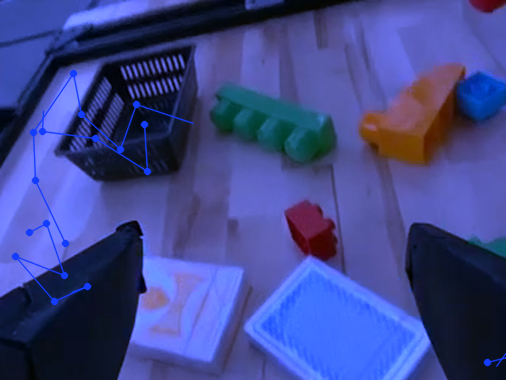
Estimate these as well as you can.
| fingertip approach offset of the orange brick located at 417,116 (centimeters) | 26 |
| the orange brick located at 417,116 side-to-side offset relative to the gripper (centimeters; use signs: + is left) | -13 |
